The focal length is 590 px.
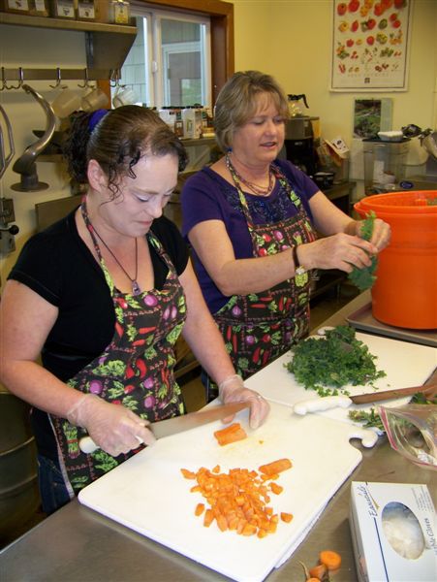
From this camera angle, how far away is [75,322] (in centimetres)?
121

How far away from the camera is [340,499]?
1033 mm

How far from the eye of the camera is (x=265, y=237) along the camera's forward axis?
5.69ft

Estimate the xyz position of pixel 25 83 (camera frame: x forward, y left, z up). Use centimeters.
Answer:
(226, 74, 79)

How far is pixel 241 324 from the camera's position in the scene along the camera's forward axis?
5.75 ft

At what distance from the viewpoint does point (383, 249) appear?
1636 millimetres

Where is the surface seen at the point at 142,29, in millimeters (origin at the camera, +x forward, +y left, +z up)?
(3275, 421, 1456)

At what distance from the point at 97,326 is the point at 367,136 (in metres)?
3.35

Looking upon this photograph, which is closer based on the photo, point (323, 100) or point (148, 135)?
point (148, 135)

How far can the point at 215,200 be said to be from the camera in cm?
168

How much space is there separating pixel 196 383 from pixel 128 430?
2178 mm

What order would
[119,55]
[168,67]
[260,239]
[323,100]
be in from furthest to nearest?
[323,100], [168,67], [119,55], [260,239]

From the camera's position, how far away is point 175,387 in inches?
56.5

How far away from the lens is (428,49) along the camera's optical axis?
12.3ft

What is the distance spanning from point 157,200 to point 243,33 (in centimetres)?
310

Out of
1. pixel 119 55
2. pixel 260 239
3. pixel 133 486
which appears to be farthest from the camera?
pixel 119 55

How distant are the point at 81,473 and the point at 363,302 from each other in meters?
1.12

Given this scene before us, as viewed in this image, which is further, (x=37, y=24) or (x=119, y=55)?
(x=119, y=55)

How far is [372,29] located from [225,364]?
3.23 meters

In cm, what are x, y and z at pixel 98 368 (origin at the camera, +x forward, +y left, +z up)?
(124, 25, -16)

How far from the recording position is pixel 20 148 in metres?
2.30

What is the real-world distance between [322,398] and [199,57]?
2941mm

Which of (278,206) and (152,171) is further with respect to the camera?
(278,206)
